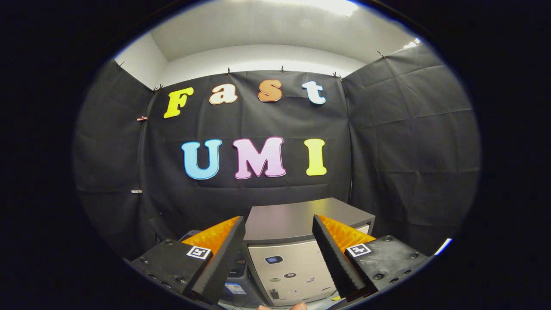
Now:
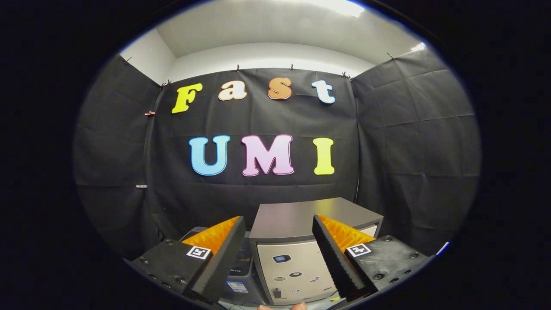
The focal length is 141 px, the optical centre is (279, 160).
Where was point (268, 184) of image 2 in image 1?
[261, 187]
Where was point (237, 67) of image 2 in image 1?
[228, 70]
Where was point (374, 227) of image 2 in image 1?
[367, 227]
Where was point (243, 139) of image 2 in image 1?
[235, 143]
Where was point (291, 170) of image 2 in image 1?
[283, 172]
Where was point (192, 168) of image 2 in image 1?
[185, 172]
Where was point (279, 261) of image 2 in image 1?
[272, 263]
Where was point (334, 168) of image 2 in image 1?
[326, 169]
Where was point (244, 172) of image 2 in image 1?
[237, 175]
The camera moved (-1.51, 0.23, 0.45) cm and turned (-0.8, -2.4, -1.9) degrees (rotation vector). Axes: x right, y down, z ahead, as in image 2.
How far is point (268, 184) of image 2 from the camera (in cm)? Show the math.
In image 1: (261, 187)
Lens distortion: small
Without the rotation = (261, 187) rotated by (0.8, 2.4, 1.9) degrees = (266, 184)
Parallax in x = 266 − 268 = -2 px, too small to triangulate
Depth by eye ≈ 93.4 cm
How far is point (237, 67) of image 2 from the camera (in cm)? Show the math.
In image 1: (228, 70)
Lens distortion: too large to triangulate
Depth by eye ≈ 99.1 cm
